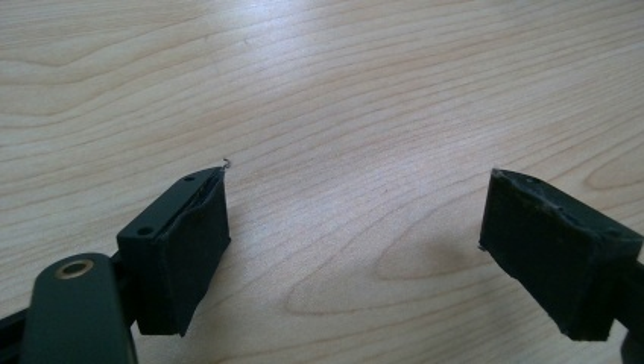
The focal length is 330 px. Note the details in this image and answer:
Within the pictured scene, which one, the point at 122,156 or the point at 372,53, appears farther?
the point at 372,53

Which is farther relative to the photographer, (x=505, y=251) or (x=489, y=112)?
(x=489, y=112)

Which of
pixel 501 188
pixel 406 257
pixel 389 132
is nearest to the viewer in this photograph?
pixel 501 188

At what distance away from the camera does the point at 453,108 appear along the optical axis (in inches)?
5.32

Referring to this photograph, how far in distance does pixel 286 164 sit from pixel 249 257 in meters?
0.035

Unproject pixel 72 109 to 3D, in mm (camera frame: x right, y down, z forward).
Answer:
(-92, -27, 120)

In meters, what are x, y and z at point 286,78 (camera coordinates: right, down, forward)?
(-0.015, -0.043, 0.135)

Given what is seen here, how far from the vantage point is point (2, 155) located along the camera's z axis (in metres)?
0.110

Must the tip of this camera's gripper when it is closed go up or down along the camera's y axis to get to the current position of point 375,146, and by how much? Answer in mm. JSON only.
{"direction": "up", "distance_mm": 21}

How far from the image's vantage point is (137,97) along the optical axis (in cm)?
12.5

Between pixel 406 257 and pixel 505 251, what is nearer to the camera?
pixel 505 251

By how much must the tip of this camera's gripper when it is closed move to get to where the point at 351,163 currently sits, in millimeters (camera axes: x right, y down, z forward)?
(1, -14, 5)

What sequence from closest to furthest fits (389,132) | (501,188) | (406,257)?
(501,188)
(406,257)
(389,132)

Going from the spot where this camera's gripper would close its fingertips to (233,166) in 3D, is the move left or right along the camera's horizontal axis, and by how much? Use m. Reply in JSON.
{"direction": "left", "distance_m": 0.041}

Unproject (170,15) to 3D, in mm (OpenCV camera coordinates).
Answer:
(-68, -75, 148)

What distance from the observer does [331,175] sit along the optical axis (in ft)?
0.381

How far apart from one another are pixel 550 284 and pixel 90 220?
0.125 metres

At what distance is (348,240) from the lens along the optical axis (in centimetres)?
10.5

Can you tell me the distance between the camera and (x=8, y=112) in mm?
117

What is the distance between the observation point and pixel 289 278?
9.9 cm

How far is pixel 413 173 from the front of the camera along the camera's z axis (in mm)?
119

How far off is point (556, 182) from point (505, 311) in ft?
0.182

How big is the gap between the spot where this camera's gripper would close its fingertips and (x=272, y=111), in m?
0.047

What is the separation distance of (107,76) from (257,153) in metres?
0.070

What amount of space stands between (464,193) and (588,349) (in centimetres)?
5.5

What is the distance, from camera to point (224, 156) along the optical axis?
11.6cm

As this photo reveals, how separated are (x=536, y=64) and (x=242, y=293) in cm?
16.1
